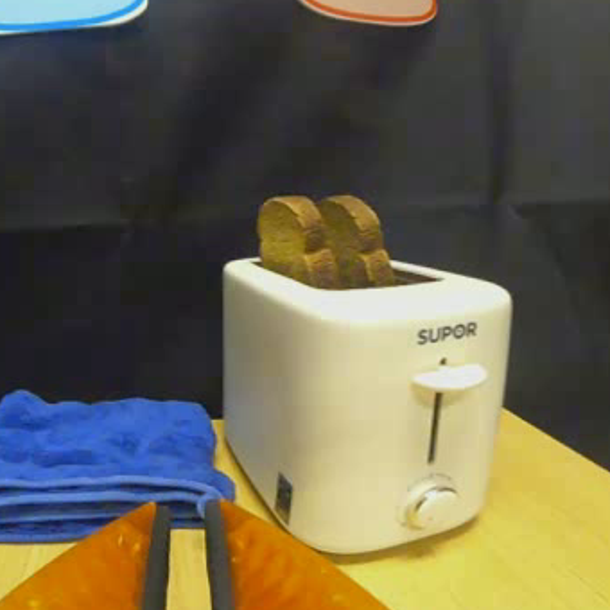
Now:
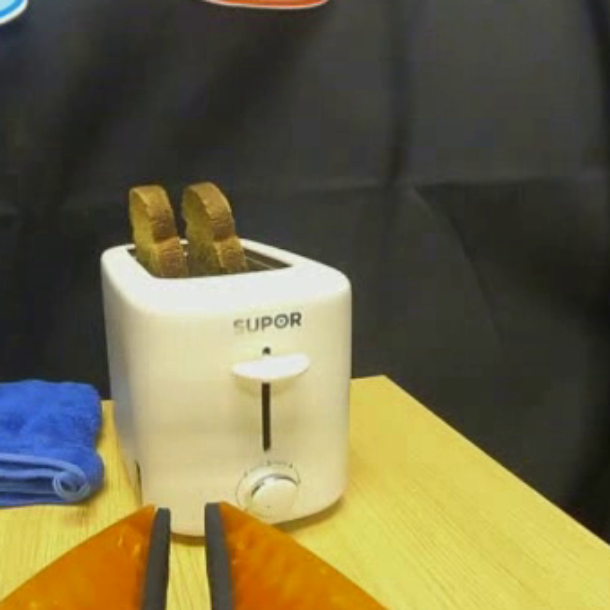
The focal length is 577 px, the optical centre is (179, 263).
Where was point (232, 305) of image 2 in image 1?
[405, 316]
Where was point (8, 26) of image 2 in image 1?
[125, 26]
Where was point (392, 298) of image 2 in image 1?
hidden
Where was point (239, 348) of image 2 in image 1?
[418, 359]
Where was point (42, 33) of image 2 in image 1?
[156, 36]
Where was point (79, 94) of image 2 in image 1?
[196, 101]
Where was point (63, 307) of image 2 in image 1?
[172, 321]
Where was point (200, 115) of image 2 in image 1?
[311, 128]
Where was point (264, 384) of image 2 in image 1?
[438, 395]
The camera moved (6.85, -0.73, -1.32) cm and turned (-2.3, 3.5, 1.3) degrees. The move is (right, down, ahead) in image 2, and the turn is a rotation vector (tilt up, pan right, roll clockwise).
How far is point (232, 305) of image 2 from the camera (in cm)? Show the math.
Same point in image 1: (405, 316)
Lens distortion: too large to triangulate
Depth by eye ≈ 26.7 cm
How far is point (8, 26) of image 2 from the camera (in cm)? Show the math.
Same point in image 1: (125, 26)
Lens distortion: too large to triangulate
Depth by eye ≈ 44.5 cm
